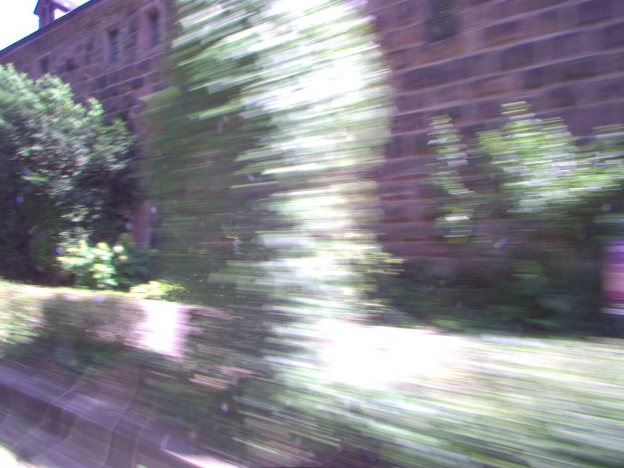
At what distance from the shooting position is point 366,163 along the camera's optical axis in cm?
225

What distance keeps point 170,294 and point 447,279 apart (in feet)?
18.7

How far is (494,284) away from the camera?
7.10 meters

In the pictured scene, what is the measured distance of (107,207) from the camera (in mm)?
10779

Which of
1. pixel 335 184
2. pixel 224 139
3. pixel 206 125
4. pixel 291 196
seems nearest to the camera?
pixel 291 196

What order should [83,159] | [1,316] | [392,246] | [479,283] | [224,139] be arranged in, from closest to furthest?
[224,139], [1,316], [479,283], [392,246], [83,159]

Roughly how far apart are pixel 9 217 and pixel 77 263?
3864 millimetres

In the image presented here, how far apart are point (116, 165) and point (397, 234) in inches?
329

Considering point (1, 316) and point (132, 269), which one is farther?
point (132, 269)

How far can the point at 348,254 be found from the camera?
2549 millimetres

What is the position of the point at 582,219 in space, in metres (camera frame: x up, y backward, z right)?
(0.18, -5.14, 3.49)

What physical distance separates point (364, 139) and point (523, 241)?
4.32 m

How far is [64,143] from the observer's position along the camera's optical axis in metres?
9.69

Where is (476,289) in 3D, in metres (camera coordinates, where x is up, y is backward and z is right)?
(-0.99, -7.25, 3.04)

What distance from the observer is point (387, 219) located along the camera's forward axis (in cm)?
797

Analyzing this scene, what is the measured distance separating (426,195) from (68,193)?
9.15 m

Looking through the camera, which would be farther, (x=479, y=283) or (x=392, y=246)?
(x=392, y=246)

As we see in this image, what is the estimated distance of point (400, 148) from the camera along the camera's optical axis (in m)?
7.87

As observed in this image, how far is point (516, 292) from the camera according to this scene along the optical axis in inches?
220

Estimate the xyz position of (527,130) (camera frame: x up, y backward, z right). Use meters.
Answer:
(1.24, -4.99, 2.71)

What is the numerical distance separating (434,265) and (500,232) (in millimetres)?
1272

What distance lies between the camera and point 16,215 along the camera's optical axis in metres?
11.2

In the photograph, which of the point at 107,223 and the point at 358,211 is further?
the point at 107,223
